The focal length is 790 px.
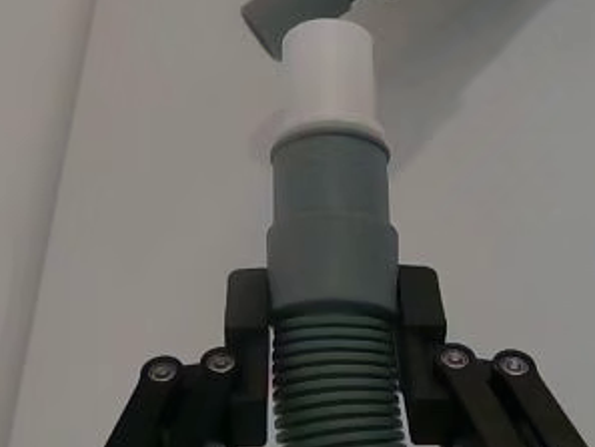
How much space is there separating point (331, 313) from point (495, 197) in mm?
149

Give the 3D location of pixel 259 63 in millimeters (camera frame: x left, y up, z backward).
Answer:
(19, 79, -388)

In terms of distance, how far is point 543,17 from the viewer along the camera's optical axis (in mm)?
328

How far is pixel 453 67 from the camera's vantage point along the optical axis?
1.092 feet

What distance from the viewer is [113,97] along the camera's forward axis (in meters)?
0.423

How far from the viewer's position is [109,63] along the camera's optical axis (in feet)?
1.456

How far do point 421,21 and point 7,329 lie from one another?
0.244 m

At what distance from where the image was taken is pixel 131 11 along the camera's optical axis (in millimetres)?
463

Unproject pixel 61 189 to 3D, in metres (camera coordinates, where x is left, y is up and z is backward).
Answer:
(0.119, 0.017, -0.396)

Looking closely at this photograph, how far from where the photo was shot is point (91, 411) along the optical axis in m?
0.309

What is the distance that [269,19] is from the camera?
0.302 meters

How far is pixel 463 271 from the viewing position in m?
0.276

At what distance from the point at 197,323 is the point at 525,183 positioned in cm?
13.6

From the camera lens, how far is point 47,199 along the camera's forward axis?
1.337ft

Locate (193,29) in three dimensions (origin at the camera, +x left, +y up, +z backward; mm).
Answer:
(57, 106, -428)
